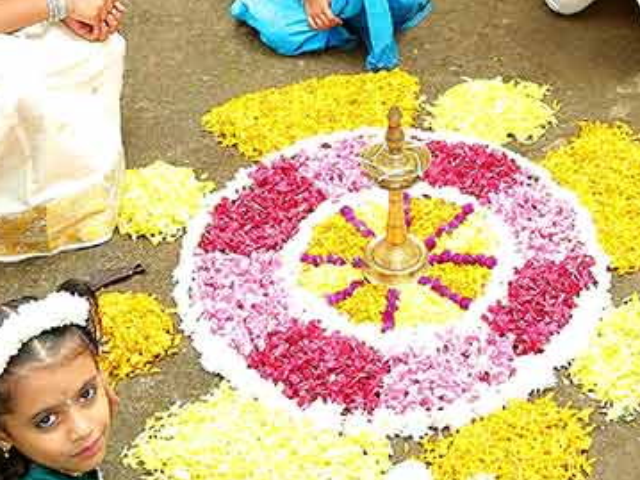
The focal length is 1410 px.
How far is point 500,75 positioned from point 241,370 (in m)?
1.86

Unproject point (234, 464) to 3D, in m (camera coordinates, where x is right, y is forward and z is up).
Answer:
(-0.23, 3.93, -0.61)

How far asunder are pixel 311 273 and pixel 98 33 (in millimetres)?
1128

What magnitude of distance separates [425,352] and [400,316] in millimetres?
194

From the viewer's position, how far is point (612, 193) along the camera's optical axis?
15.8 feet

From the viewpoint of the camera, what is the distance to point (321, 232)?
4.67 meters

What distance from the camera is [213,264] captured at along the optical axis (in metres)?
4.58

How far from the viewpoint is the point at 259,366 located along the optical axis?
4.21 m

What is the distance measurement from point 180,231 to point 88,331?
183 centimetres

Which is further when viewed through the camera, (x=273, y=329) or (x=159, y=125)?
(x=159, y=125)

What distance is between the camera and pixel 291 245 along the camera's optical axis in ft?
15.3

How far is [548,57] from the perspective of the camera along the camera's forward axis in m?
5.55

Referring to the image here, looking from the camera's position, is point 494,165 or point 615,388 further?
point 494,165

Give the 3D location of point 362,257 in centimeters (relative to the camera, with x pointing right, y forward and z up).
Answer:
(14, 455, -6)

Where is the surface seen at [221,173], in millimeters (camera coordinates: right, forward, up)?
(-345, 5039, 236)

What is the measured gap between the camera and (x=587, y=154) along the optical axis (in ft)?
16.4

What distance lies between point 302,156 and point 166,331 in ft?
3.14

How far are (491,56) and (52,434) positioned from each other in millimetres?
3132

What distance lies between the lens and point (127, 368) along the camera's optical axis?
14.0 feet

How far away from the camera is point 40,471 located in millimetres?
3024

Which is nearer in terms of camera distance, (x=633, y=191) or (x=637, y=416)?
(x=637, y=416)
